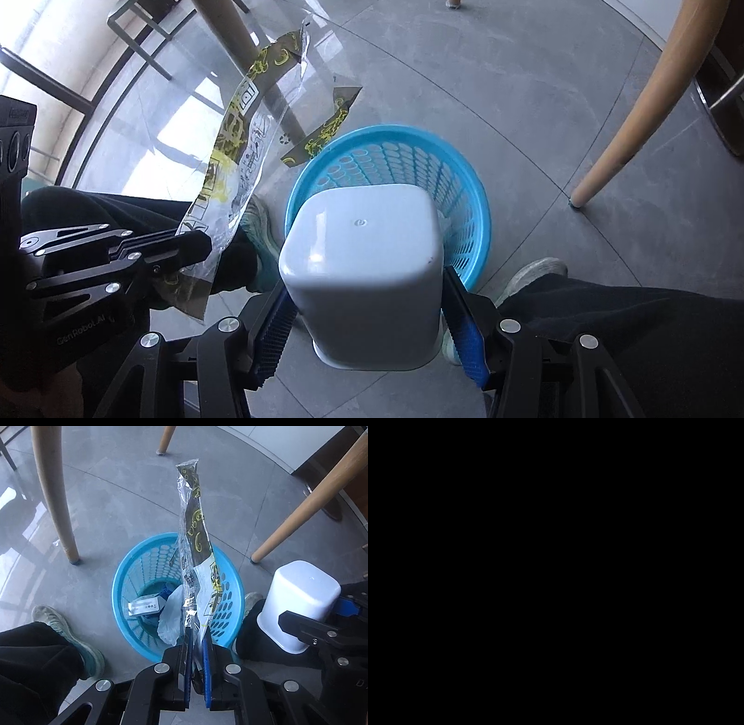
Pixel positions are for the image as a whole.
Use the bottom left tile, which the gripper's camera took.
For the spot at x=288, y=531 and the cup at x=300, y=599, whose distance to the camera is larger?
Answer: The spot at x=288, y=531.
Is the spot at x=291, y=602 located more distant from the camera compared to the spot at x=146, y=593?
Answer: No.
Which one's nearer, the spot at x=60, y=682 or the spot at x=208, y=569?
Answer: The spot at x=208, y=569.
